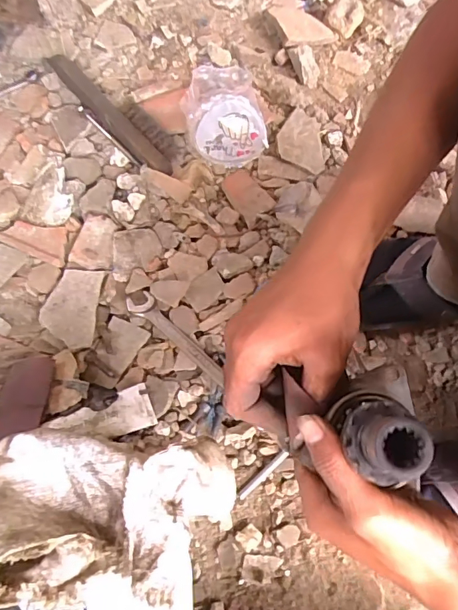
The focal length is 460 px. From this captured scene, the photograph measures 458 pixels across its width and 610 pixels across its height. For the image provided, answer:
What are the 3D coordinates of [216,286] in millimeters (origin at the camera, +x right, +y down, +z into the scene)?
(-15, -22, 540)

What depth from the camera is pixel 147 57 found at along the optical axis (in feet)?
2.157

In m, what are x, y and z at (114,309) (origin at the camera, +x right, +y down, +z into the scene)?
(-0.133, 0.006, 0.539)

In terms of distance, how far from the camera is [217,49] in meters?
0.647

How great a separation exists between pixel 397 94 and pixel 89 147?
0.418 metres

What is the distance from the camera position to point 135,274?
546mm

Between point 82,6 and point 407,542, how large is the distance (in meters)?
0.774

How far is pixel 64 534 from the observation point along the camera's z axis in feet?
1.044

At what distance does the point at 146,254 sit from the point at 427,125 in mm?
348

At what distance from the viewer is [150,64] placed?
2.146 feet

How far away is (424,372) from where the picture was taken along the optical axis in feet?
1.680

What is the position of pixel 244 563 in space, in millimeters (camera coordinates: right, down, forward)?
(15, 258, 457)

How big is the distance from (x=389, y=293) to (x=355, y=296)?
0.783 feet

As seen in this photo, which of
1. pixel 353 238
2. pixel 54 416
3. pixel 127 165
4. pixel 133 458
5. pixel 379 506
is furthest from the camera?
pixel 127 165

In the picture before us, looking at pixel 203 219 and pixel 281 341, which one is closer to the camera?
pixel 281 341

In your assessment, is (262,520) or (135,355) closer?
(262,520)

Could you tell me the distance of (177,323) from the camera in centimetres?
52.2

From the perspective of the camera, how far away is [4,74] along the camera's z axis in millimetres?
638

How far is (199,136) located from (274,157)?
104mm

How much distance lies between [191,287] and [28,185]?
0.828 ft

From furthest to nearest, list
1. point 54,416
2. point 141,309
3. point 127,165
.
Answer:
point 127,165 > point 141,309 > point 54,416

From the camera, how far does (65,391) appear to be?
0.486 meters
